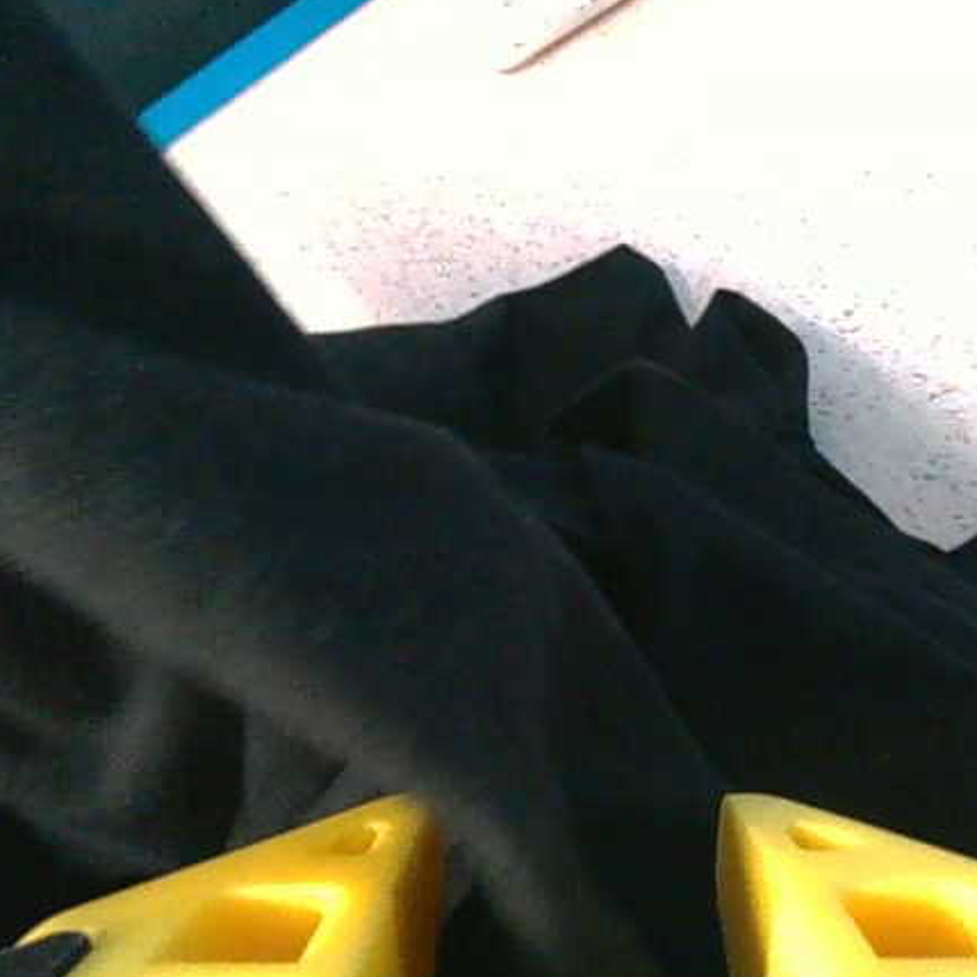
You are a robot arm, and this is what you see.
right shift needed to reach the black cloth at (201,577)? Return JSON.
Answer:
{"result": false}
